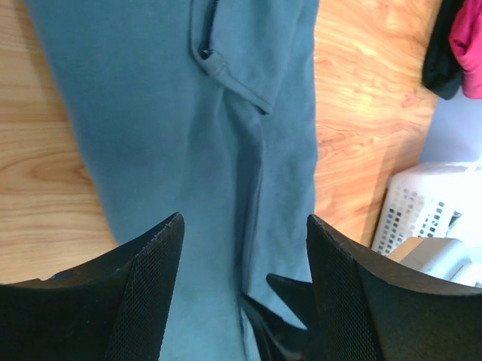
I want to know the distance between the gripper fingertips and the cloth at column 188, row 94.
~0.081 m
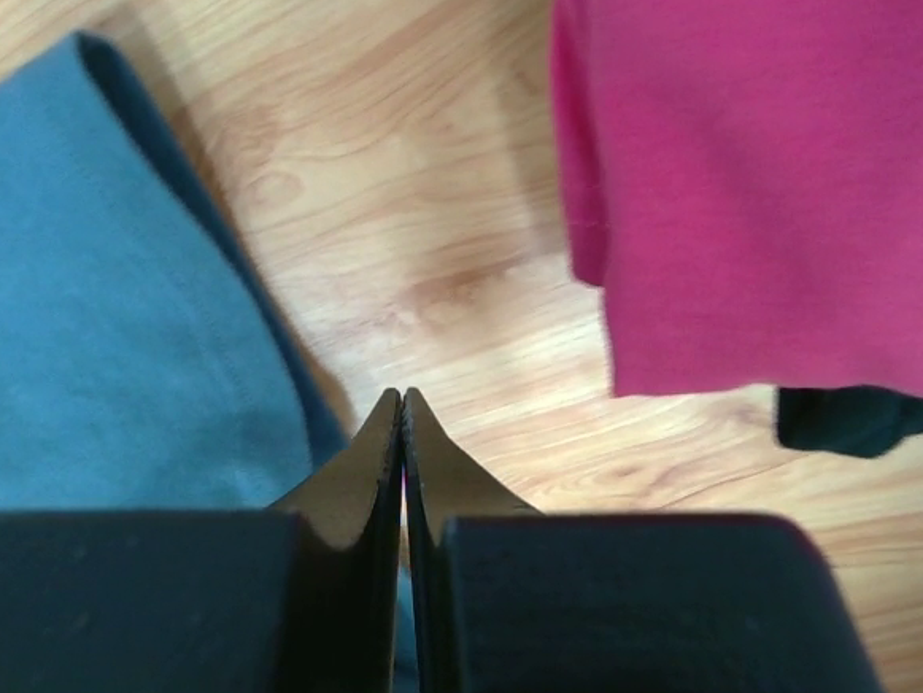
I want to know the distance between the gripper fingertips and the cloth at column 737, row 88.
~0.096 m
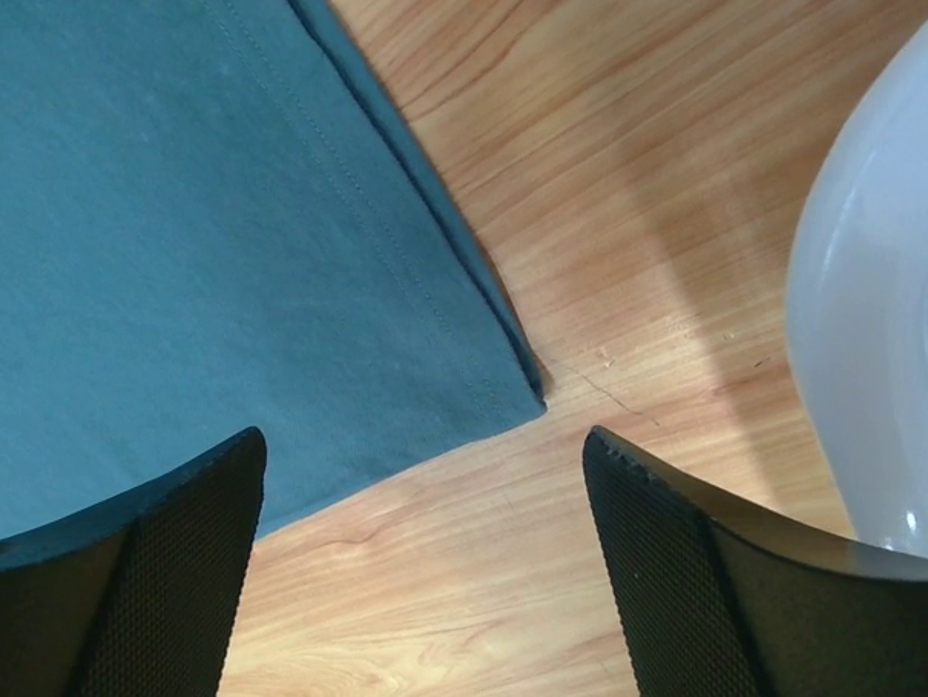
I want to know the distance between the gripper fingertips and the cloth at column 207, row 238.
~0.109 m
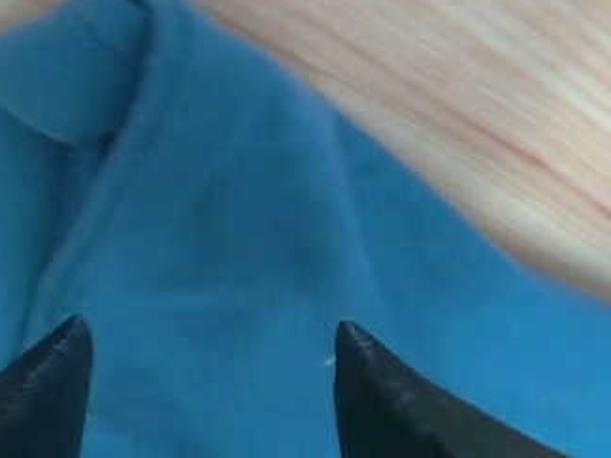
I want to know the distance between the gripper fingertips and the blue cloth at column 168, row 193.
~0.032 m
